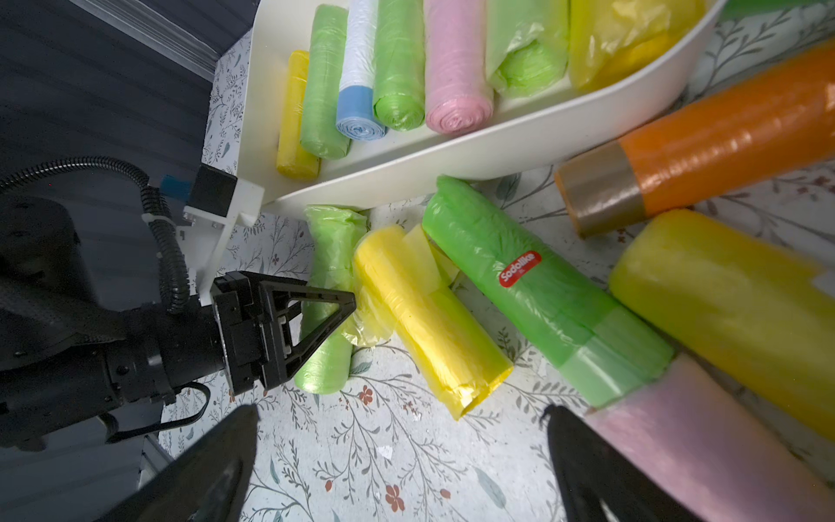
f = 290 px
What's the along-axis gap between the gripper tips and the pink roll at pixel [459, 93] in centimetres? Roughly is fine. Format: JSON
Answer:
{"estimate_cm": 16}
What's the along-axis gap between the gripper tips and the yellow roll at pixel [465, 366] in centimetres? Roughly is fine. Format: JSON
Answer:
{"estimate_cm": 6}
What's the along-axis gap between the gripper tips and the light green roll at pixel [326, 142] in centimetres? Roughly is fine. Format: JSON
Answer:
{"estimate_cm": 24}
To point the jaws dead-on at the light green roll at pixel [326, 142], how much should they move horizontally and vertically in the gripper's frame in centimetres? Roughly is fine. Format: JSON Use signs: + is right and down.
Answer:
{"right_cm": -8, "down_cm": -5}
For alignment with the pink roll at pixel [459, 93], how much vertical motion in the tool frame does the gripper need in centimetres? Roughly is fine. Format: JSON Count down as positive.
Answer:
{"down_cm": -9}
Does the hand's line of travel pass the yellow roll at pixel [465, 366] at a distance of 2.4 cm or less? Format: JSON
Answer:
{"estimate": false}
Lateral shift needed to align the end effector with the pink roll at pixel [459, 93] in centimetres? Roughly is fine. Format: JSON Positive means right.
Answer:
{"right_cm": 3}
